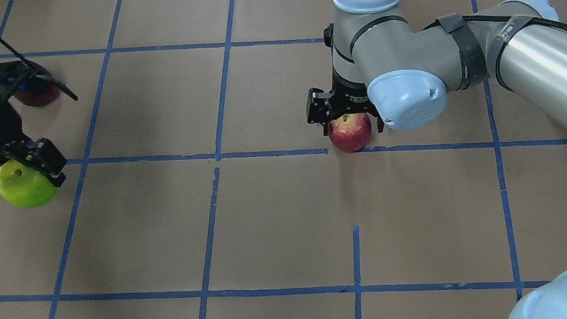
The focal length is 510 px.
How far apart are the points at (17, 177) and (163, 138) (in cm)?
23.4
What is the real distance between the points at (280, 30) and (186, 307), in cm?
54.4
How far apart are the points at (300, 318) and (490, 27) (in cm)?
50.1
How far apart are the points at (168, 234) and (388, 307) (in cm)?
37.9
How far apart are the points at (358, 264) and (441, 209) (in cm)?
16.4
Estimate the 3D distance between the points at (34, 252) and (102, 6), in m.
0.515
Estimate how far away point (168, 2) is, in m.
1.044
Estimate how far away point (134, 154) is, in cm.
90.0
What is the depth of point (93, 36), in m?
1.029
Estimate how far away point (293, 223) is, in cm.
83.4
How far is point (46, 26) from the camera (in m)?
1.041
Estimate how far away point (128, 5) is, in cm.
104.6
